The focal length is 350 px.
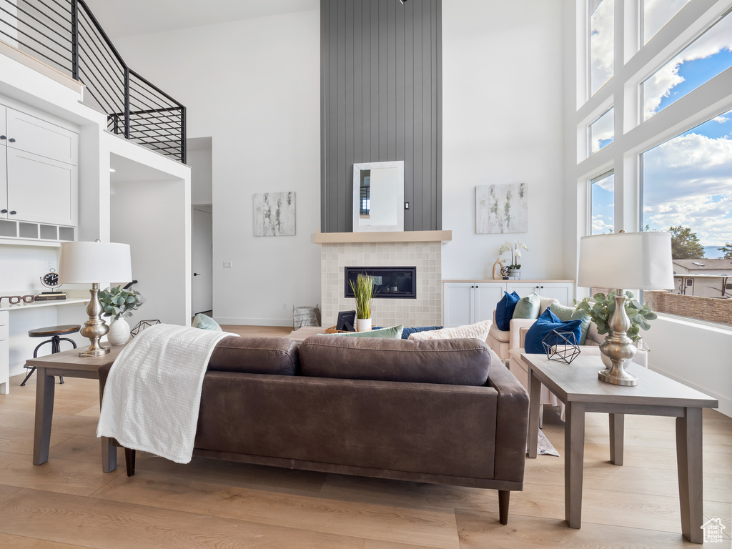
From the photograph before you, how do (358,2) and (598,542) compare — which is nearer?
(598,542)

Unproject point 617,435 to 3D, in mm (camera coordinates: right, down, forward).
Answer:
(1296, 831, 1812)

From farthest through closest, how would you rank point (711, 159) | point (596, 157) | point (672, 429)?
1. point (596, 157)
2. point (711, 159)
3. point (672, 429)

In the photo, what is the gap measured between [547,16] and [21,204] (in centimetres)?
684

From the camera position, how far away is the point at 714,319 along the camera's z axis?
8.65 feet

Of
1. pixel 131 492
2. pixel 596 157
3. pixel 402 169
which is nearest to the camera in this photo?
pixel 131 492

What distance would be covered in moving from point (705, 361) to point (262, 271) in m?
5.52

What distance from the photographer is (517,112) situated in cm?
523

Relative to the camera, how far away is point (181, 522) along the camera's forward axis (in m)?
1.41

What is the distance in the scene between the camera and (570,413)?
1.37 metres

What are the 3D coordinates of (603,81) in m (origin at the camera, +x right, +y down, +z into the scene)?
(2.85, -2.32, 4.22)

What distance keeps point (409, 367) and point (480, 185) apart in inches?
179

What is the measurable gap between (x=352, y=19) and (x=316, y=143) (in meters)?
1.80

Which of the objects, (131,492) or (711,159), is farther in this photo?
(711,159)

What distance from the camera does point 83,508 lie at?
4.89 ft

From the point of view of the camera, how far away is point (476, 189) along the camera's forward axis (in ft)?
17.5

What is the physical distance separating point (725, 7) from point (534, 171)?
279 cm

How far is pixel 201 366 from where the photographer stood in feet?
5.00

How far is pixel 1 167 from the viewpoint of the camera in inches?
119

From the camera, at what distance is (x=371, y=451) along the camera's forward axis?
55.7 inches

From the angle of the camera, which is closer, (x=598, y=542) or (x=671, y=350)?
(x=598, y=542)

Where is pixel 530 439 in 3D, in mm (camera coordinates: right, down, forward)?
(899, 907, 1926)

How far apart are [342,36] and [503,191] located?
330 cm
